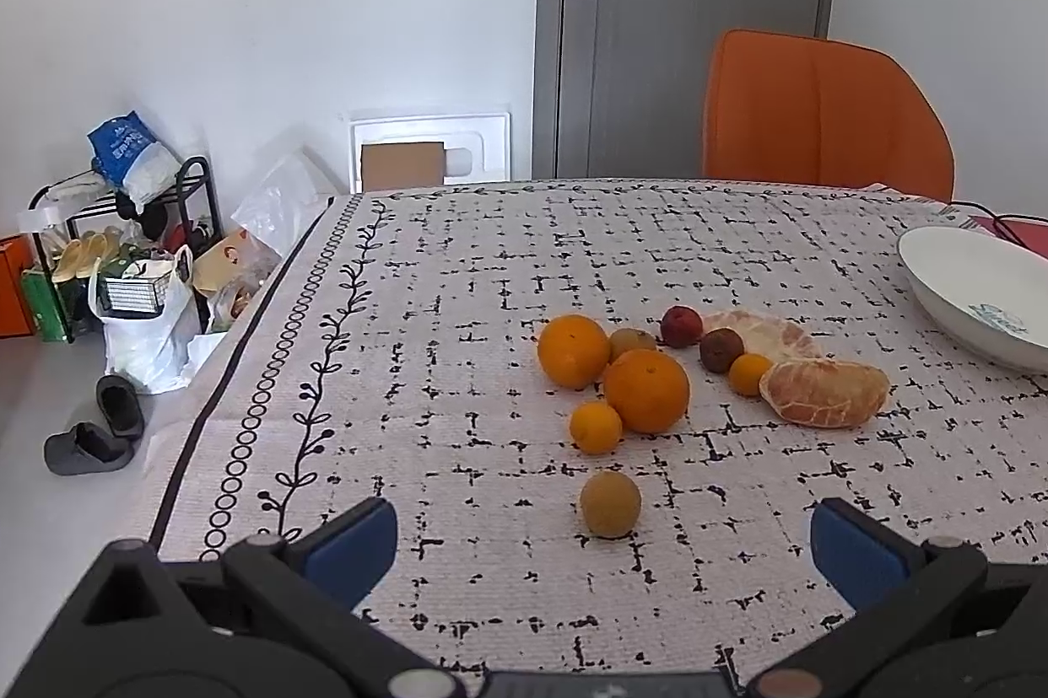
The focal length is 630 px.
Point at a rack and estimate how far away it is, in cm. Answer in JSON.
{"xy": [193, 174], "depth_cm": 152.3}
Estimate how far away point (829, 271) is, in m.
0.48
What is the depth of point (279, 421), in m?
0.30
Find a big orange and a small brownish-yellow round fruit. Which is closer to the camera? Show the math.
Big orange: pixel (644, 383), depth ≈ 30.2 cm
Small brownish-yellow round fruit: pixel (611, 501), depth ≈ 25.4 cm
Depths: 25.4 < 30.2
Answer: small brownish-yellow round fruit
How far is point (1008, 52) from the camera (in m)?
1.02
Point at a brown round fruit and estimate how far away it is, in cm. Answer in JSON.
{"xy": [719, 349], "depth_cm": 35.6}
